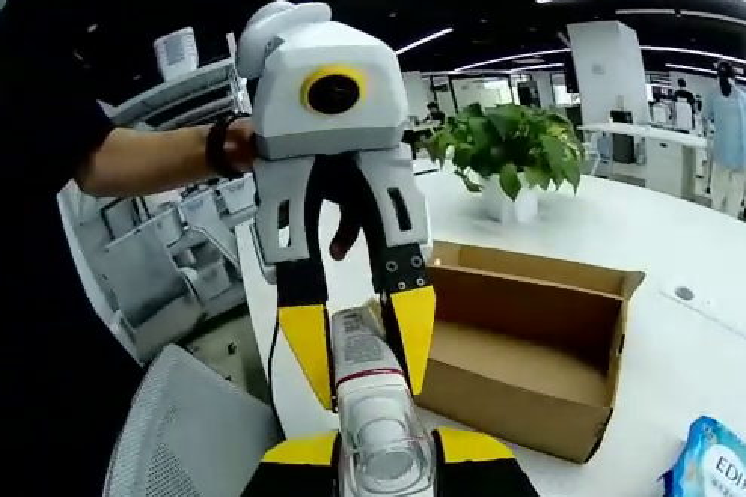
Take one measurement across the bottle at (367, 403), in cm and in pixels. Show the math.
Physical size ≈ 2.6 cm
Opposite edges: (337, 406), (411, 401)
Apparent size = √((411 - 337)² + (406 - 401)²) = 74 px
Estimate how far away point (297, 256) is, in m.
0.139
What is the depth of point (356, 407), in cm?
10.5
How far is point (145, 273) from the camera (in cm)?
153.2
